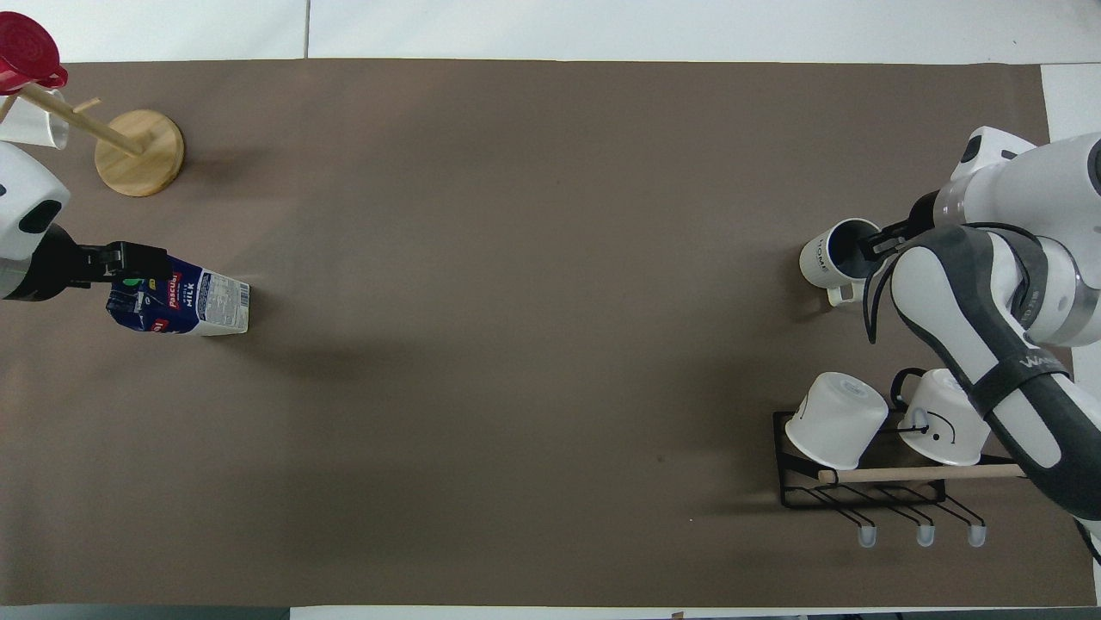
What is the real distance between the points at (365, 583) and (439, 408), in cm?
25.8
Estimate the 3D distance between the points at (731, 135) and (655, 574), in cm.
64.4
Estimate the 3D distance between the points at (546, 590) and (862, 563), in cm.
43.9
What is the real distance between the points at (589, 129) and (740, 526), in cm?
61.1
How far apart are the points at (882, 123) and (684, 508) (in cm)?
64.0
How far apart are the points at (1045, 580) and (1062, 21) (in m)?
0.831
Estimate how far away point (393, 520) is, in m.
0.821
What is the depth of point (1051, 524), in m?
0.818
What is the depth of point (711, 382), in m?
0.843
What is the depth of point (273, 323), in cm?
84.9
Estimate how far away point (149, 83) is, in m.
0.896
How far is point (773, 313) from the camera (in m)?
0.853
